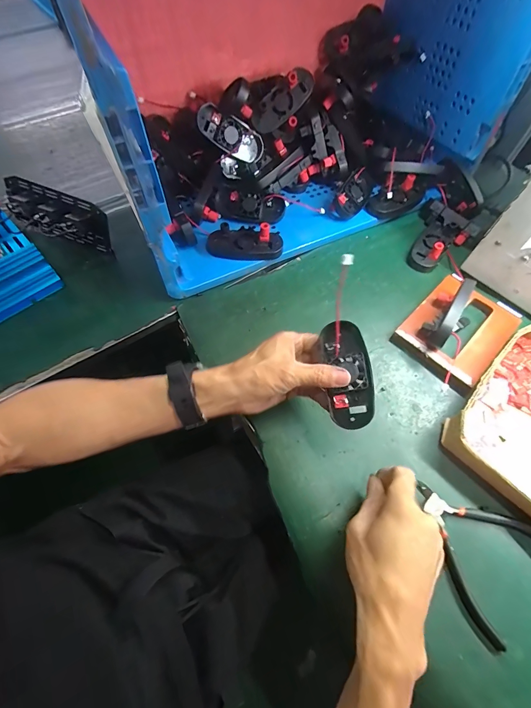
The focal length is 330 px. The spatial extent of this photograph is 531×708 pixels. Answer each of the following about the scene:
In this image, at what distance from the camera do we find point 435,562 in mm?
277

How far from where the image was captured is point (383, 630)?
246 millimetres

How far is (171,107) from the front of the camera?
564 mm

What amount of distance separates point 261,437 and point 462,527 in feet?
0.795

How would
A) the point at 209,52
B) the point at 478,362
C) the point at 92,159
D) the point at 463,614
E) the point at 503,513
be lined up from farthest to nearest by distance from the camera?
the point at 92,159 → the point at 209,52 → the point at 478,362 → the point at 503,513 → the point at 463,614

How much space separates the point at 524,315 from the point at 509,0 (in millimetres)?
411

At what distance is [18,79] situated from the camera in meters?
0.878

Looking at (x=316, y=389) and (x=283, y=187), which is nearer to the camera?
(x=316, y=389)

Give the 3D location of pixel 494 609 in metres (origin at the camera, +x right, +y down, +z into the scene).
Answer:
(0.231, 0.257, 0.331)

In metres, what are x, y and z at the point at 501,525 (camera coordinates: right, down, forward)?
(0.261, 0.189, 0.364)

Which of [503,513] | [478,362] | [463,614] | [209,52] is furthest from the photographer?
[209,52]

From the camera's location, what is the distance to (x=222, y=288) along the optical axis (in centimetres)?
51.5

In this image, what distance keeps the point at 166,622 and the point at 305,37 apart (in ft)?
2.864

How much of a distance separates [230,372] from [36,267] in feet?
1.167

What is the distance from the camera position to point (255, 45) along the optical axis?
0.524 m

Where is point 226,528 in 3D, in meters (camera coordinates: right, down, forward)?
(-0.053, 0.236, 0.444)

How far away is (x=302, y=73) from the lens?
0.519m

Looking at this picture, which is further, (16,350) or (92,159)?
(92,159)

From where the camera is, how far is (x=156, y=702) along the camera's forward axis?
1.038 feet

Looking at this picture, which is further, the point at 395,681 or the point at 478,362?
the point at 478,362

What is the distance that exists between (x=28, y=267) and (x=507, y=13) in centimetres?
73.9

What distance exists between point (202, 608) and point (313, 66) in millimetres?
886

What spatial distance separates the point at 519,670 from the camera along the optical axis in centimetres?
30.6
